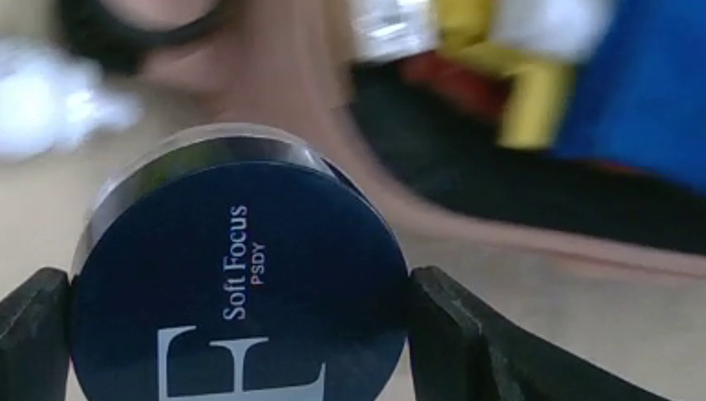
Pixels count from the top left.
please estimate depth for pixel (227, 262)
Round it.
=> 13 cm
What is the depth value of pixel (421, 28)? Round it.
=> 31 cm
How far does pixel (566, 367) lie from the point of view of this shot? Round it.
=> 10 cm
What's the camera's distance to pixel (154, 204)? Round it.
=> 13 cm
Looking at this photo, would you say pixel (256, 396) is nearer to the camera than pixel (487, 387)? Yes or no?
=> no
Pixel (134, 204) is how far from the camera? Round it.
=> 13 cm
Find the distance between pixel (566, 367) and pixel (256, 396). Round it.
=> 7 cm
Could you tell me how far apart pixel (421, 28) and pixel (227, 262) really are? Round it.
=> 20 cm
